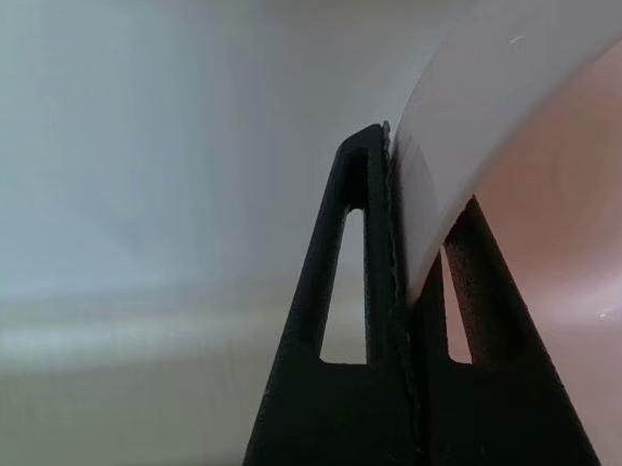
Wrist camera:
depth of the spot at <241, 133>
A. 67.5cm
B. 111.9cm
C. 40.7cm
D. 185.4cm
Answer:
C
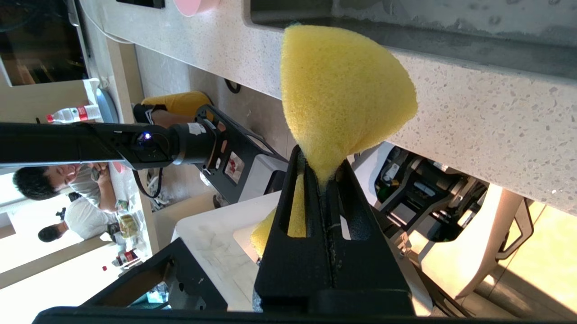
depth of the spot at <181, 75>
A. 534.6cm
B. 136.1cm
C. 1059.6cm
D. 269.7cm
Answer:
D
